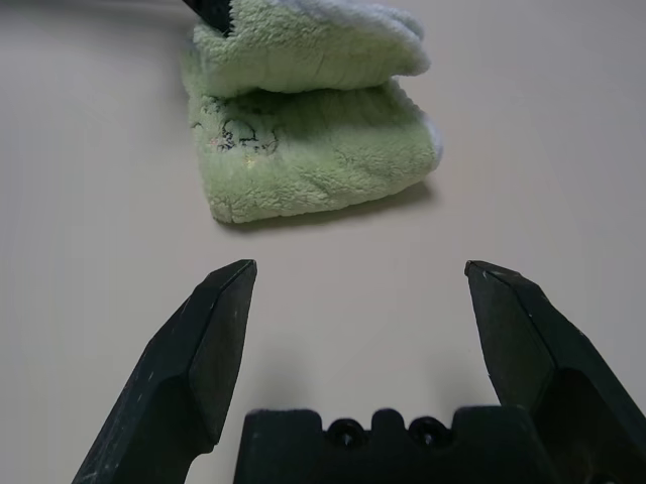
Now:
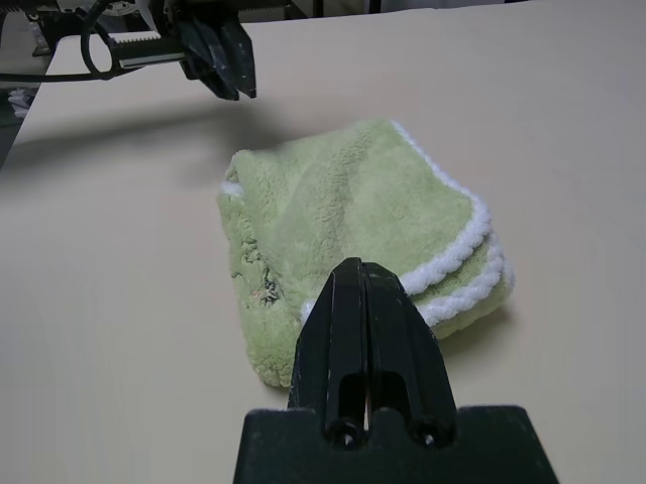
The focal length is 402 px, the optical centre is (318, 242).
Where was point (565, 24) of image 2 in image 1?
out of view
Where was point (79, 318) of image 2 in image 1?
[34, 143]
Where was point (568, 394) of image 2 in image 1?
[464, 251]
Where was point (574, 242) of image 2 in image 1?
[496, 144]
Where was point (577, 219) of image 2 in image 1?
[503, 127]
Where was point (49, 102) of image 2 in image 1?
out of view
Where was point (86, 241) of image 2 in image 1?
[35, 74]
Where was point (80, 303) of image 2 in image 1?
[34, 130]
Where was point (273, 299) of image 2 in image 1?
[229, 147]
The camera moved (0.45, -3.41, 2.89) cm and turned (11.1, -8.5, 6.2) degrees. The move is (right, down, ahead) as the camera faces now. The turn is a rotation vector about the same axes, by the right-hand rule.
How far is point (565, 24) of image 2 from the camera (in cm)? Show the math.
In image 1: out of view, so can't triangulate
Depth ≈ 69.8 cm
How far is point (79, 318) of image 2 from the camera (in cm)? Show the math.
In image 1: (34, 143)
Lens distortion: small
Corrected for the turn = (34, 143) rotated by (-11.1, 8.5, -6.2) degrees = (116, 252)
Parallax in y = 252 - 318 = -66 px
Pixels from centre = 252 - 242 = 10 px
Depth = (focal length * move down - pixels from centre * move ahead) / parallax = (402 * (-3.41) - 10 * 2.89) / (-66) = (-1370.82 - 28.9) / (-66) = -1399.72 / (-66) = 21.2 cm
